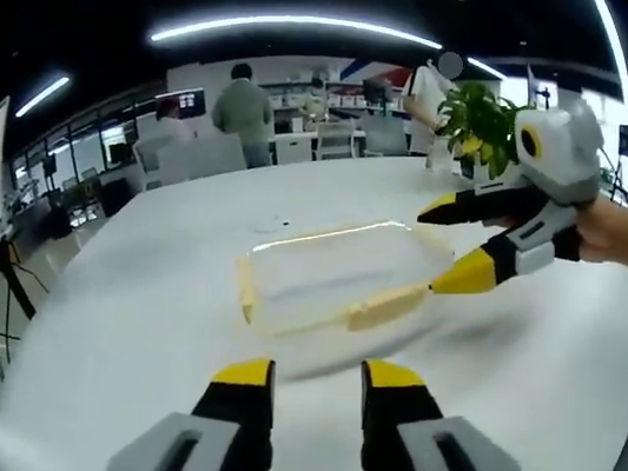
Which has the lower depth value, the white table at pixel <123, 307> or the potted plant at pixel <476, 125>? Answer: The white table.
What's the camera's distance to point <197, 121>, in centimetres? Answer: It's roughly 354.7 centimetres from the lens.
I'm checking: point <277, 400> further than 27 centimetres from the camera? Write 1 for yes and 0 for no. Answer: 0
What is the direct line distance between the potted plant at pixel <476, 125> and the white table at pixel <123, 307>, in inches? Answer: 31.1 inches
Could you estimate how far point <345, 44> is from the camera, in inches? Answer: Close to 174.8 inches.
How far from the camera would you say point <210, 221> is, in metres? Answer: Maybe 0.482 metres.
